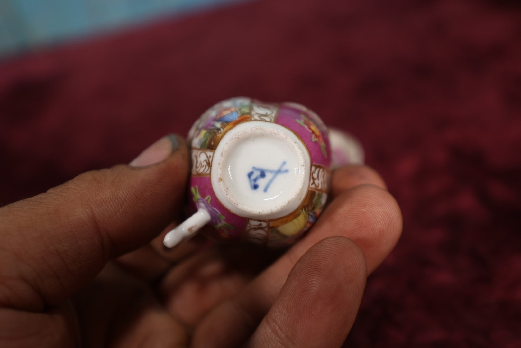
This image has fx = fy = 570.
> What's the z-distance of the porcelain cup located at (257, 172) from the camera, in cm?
about 14.7 cm
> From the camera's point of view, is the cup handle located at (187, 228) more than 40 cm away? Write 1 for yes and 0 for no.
0
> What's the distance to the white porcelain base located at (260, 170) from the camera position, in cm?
about 14.8 cm
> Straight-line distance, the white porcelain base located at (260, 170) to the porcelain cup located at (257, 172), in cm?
about 0.1 cm
